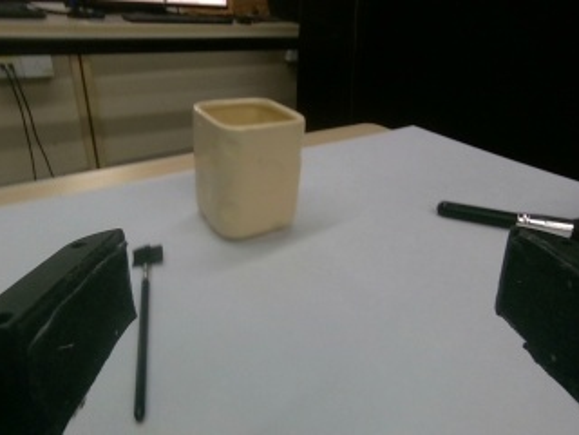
Question: Find the true width of the cup at [246, 167]. Measure in cm.
Answer: ~9.4 cm.

Question: how long the cup at [246, 167] is? Measure in cm.
Answer: ~13.4 cm.

